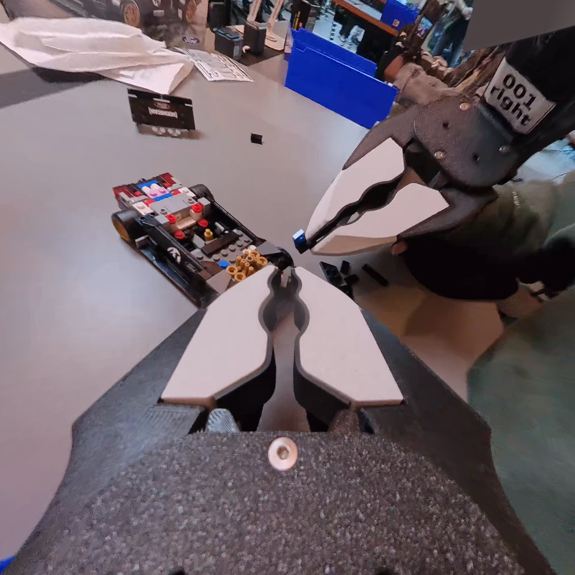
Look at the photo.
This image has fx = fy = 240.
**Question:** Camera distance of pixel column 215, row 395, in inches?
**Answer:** 2.5

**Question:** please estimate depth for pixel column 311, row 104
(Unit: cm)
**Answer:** 49.4

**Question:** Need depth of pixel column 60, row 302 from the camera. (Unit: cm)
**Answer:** 15.0

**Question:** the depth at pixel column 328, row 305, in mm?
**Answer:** 97

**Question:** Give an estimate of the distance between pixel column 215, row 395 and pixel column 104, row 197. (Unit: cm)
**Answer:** 22.3

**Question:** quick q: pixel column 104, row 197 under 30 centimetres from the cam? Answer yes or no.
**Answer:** yes

